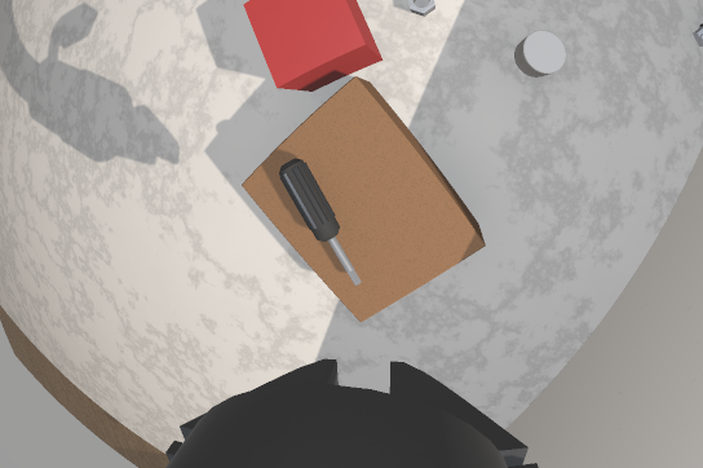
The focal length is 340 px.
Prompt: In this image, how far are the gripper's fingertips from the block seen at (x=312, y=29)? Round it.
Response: around 17cm

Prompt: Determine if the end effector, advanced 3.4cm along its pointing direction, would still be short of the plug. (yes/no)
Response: yes

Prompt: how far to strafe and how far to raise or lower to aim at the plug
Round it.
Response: right: 24cm / up: 20cm

